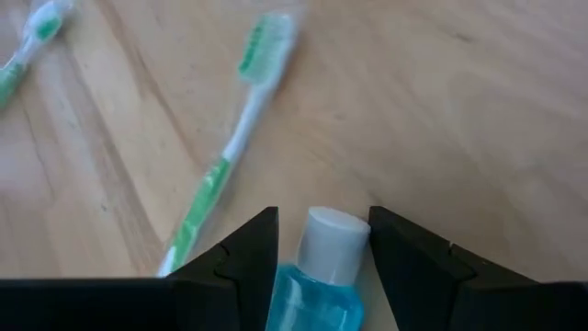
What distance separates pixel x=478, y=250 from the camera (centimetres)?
That's 8.5 cm.
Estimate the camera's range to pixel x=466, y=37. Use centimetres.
About 8.5 cm.
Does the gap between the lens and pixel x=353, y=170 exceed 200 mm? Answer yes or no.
no
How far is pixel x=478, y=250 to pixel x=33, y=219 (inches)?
Roughly 9.6 in.
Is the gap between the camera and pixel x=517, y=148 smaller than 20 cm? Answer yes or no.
yes
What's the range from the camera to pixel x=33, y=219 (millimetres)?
Close to 189 mm.
